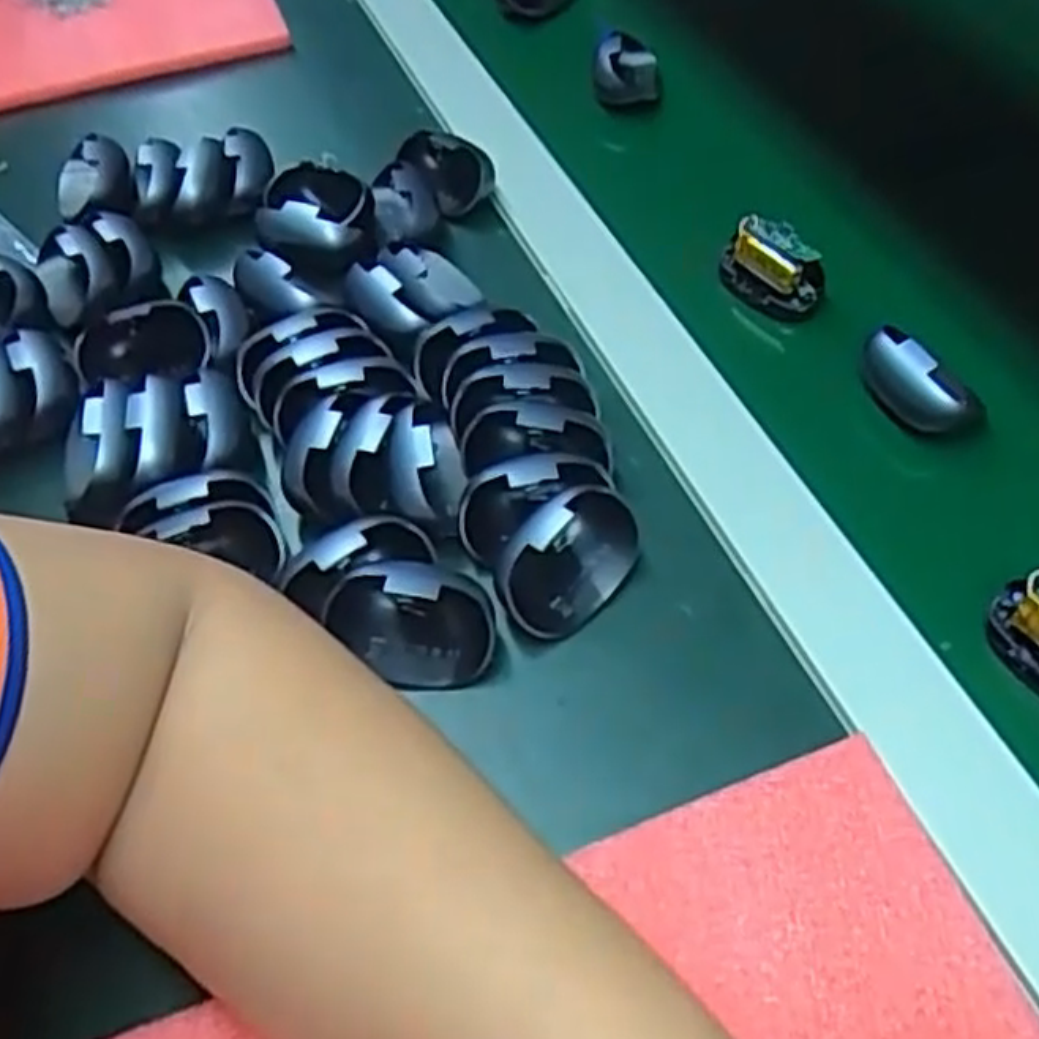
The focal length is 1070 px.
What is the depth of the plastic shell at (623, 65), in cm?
62.2
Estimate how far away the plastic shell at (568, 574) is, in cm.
38.7
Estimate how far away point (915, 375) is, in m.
0.433
